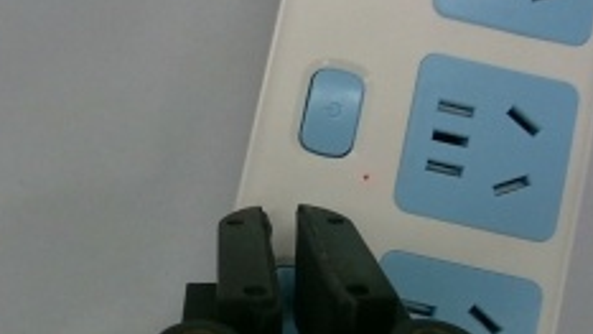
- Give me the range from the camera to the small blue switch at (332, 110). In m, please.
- 0.115 m
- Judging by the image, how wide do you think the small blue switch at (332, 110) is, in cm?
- 1.1 cm
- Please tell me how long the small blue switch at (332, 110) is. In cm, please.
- 1.8 cm
